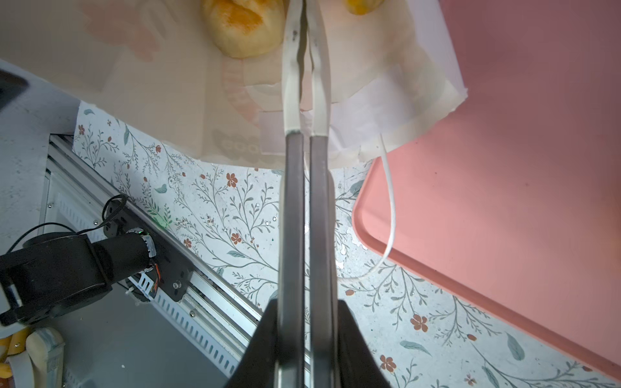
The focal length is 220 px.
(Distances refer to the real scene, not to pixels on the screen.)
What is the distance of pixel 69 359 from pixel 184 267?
0.471 metres

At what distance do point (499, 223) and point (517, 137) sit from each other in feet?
0.243

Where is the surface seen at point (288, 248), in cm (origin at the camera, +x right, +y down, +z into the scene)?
(-0.6, 1.8, 6.9)

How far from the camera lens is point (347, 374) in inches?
2.45

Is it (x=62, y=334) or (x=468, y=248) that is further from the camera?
(x=62, y=334)

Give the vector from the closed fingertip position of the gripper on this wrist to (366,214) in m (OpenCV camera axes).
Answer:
(0.065, -0.024, 0.146)

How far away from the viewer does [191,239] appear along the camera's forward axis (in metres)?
0.337

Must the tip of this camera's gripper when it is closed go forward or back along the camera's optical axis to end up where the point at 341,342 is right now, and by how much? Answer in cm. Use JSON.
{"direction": "back", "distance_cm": 2.4}

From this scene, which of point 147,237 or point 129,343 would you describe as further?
point 129,343

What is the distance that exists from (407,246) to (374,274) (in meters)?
0.048

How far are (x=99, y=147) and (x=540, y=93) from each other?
60.7 centimetres

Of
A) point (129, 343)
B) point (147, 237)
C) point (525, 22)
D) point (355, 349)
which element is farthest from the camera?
point (129, 343)

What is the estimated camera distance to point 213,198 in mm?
314

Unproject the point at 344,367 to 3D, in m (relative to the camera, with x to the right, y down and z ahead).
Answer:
(0.011, 0.050, 0.065)

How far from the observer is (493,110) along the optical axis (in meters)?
0.194

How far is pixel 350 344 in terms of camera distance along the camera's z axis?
0.068 metres

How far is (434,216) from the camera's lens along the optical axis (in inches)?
8.60

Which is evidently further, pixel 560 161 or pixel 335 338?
pixel 560 161

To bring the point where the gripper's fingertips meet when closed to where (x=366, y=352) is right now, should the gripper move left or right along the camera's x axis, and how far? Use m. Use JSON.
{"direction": "right", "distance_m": 0.019}

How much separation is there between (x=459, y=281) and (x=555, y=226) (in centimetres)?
8.9

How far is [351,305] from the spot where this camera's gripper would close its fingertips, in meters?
0.193

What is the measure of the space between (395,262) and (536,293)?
0.401ft

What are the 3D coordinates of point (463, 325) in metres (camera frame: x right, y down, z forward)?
(0.159, 0.132, 0.223)

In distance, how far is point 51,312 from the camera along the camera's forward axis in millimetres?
235

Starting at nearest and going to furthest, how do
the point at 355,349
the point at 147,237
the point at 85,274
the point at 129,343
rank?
the point at 355,349 < the point at 85,274 < the point at 147,237 < the point at 129,343

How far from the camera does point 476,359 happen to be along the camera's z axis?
222mm

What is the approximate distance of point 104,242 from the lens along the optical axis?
30.9 cm
